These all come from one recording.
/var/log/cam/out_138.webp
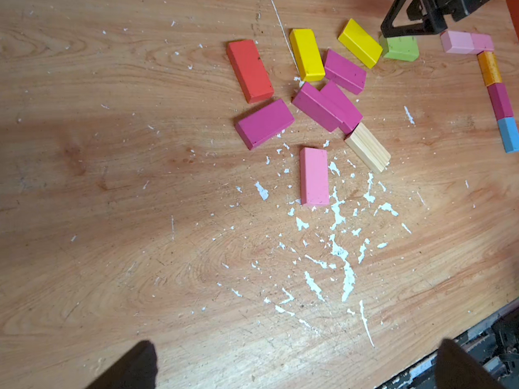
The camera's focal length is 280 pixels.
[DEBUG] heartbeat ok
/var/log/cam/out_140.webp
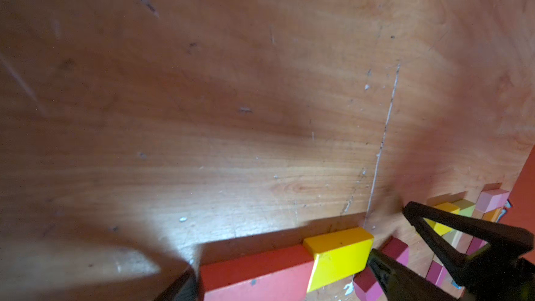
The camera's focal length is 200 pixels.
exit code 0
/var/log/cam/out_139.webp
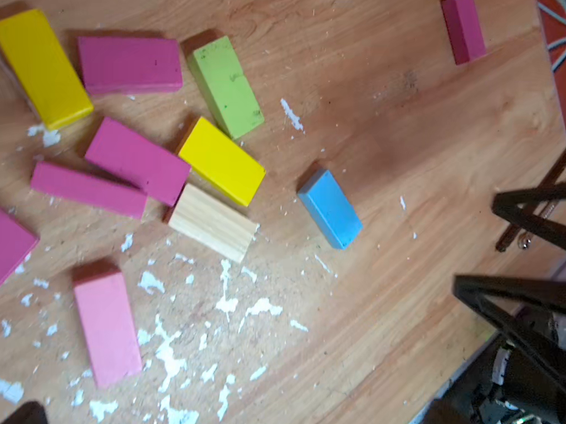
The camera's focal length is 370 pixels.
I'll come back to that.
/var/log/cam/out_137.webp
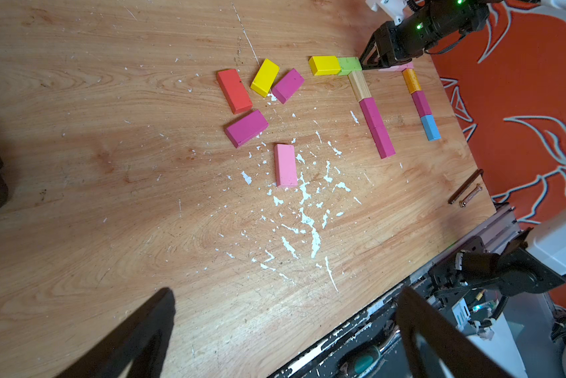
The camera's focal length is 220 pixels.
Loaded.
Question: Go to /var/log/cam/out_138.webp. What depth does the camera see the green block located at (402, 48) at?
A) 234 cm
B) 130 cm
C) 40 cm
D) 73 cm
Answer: C)

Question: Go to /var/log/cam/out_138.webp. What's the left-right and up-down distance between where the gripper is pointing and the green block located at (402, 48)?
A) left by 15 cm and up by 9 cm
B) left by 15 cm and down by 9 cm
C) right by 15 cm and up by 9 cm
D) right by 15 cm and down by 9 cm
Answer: C)

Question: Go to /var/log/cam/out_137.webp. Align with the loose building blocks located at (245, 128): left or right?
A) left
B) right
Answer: A)

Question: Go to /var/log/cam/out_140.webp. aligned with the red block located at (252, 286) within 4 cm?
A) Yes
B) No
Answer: A)

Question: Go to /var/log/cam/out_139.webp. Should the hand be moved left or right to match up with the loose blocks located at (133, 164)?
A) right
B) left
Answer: B)

